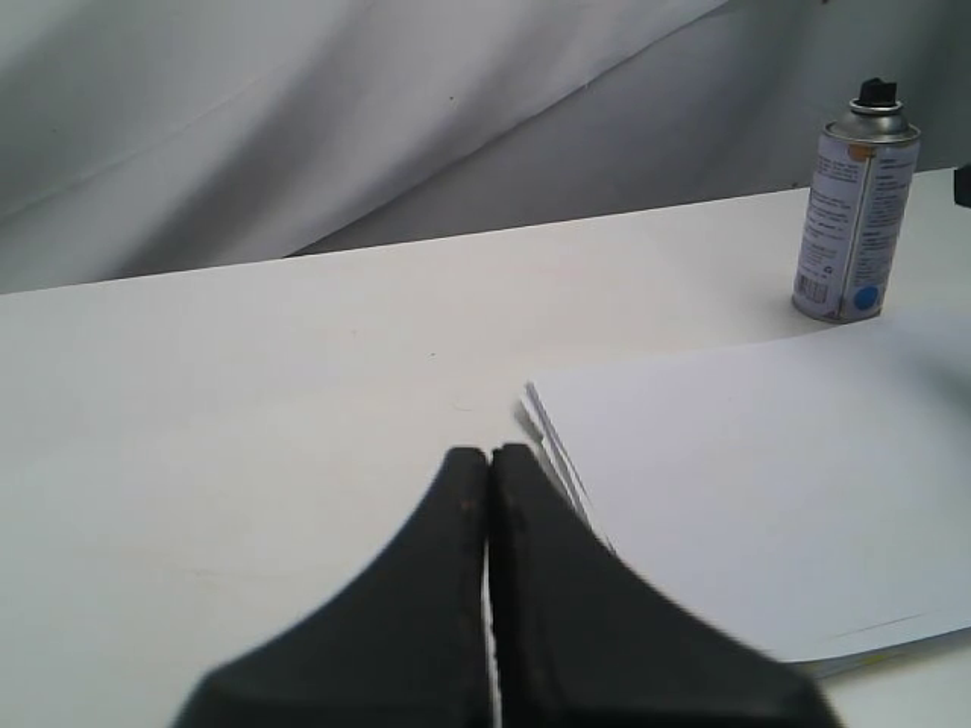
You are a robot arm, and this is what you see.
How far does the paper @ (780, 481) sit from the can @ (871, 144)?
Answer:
22.7cm.
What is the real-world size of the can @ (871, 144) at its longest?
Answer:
16.2cm.
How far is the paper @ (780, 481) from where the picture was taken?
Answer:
39.3cm.
